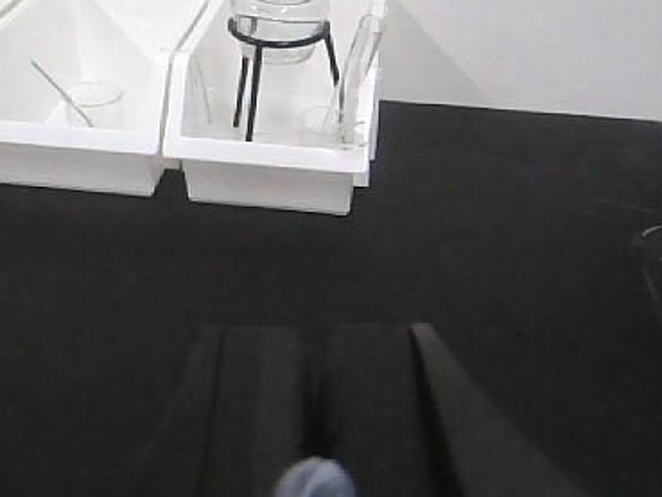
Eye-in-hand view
What's the straight distance from pixel [225, 366] over to pixel [130, 160] (centimeters)?

60.2 centimetres

Which is more close to camera, pixel [314, 237] or pixel [225, 366]?

Pixel [225, 366]

How far does the camera sit from pixel [334, 453] (centimeters)?

9.7 centimetres

Relative to the camera, is pixel [533, 88] nearer than pixel [305, 313]? (Y/N)

N

